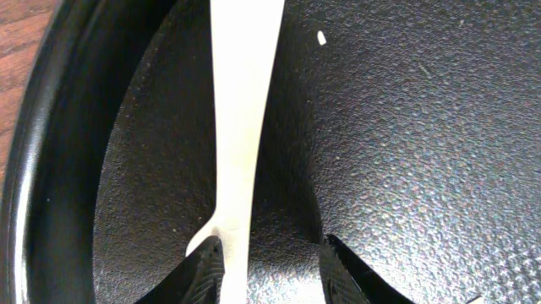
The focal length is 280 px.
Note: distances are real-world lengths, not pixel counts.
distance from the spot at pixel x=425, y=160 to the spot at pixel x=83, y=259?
5.0 inches
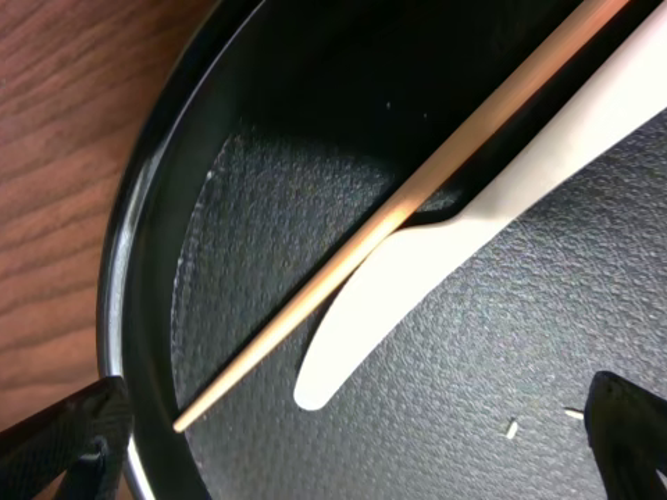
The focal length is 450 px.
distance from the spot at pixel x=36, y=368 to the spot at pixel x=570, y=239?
8.3 inches
